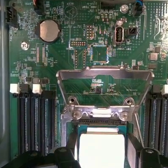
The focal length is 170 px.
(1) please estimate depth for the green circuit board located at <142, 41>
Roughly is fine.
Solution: about 16 centimetres
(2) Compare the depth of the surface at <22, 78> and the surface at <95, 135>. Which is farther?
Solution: the surface at <22, 78>
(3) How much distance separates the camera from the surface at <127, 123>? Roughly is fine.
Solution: about 16 centimetres
